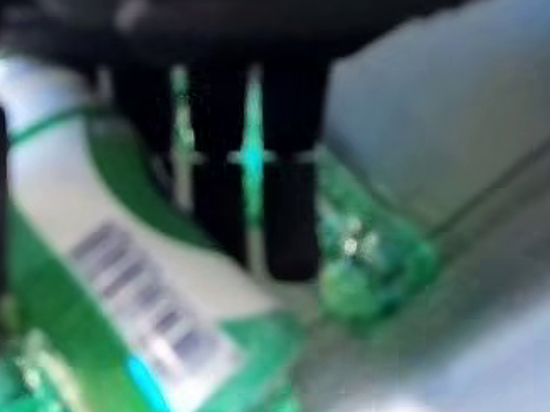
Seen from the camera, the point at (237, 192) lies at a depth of 0.129 metres.
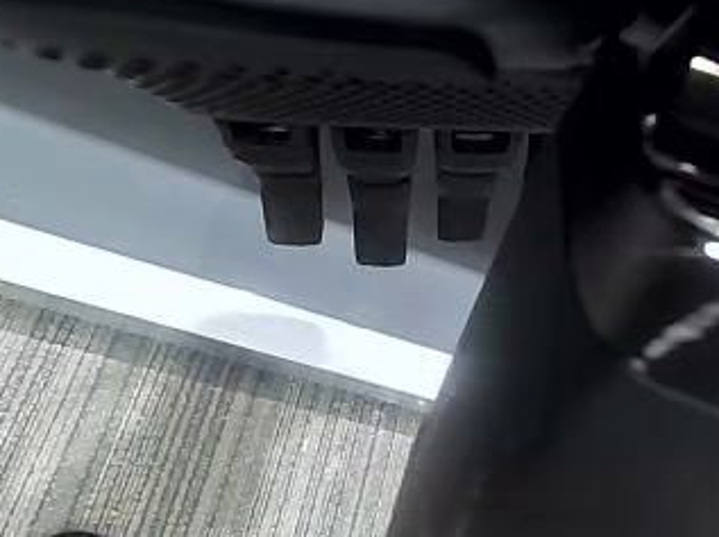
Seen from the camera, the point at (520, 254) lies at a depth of 0.069 metres.
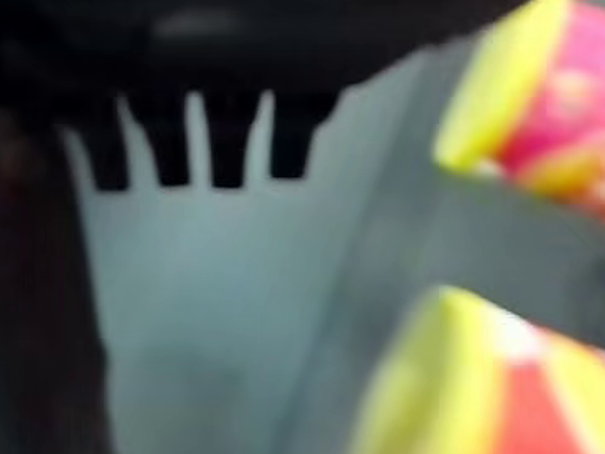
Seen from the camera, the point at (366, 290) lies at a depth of 0.294 metres.
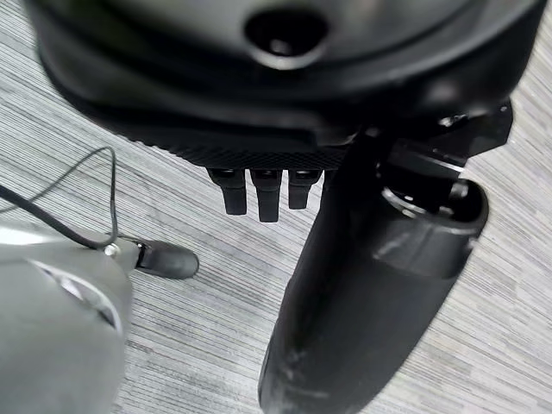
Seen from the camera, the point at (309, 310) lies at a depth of 0.070 metres.
